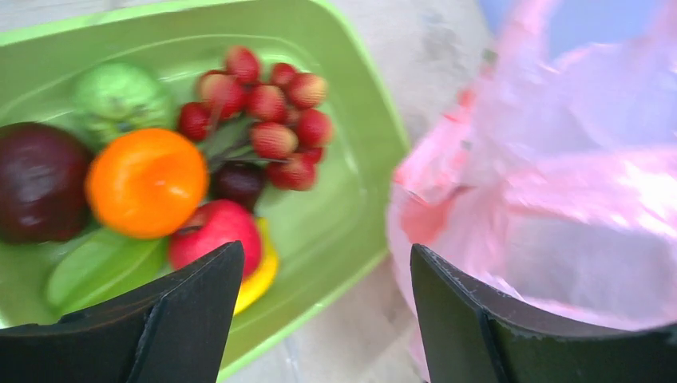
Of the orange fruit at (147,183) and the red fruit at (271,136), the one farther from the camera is the red fruit.
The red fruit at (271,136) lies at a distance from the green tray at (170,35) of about 4.8 inches.
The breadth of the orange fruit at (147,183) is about 3.2 inches.
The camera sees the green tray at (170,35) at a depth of 11.7 inches.
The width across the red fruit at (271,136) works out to 1.7 inches.
